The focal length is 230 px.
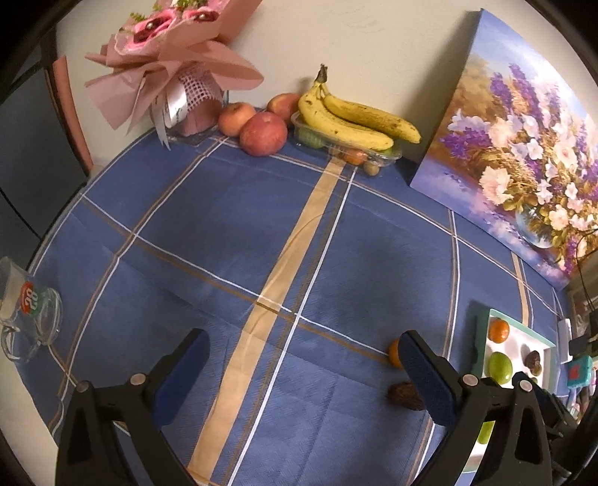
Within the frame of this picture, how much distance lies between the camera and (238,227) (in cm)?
27.4

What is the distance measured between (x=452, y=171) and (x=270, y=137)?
12.34 inches

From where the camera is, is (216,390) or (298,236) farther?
(298,236)

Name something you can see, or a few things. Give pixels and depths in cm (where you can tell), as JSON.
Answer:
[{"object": "flower painting", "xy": [523, 150]}, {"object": "pink bouquet", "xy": [176, 64]}, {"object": "glass mug", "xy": [26, 310]}, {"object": "tray", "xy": [482, 337], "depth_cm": 23.1}]

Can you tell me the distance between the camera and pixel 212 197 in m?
0.29

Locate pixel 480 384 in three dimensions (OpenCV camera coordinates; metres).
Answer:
(0.066, 0.045, 0.057)

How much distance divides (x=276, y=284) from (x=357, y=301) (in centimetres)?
9.3

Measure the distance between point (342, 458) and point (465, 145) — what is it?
1.541 ft

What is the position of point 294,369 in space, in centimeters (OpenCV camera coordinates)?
(-0.8, 10.4, 20.9)

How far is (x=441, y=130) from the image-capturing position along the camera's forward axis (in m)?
0.28

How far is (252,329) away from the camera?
0.726 ft

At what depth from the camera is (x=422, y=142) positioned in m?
0.38

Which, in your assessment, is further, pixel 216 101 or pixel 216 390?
pixel 216 101

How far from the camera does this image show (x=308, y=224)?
11.42 inches

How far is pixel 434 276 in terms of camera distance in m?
0.28

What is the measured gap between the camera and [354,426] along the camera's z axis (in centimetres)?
18.7

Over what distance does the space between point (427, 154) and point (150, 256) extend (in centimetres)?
44.3

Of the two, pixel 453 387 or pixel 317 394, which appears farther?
pixel 317 394
